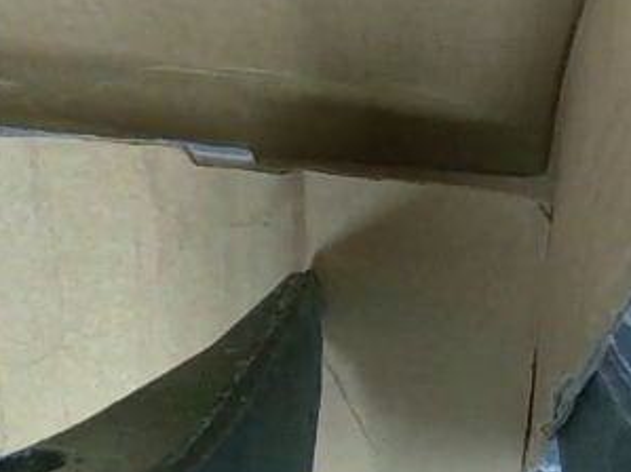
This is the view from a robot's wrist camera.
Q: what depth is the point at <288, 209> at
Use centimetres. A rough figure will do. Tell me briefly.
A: 16 cm.
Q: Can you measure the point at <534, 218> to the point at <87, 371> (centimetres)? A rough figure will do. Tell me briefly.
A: It's about 8 cm.
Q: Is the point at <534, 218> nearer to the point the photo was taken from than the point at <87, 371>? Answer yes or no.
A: yes
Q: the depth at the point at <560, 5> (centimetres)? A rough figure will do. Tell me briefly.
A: About 14 cm from the camera.
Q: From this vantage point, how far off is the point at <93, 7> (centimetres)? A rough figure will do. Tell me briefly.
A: 17 cm, roughly.
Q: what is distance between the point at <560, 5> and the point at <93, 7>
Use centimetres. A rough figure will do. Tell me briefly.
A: Just about 8 cm.
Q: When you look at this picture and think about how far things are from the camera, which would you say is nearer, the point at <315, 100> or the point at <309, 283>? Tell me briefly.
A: Pretty sure it's the point at <309, 283>.
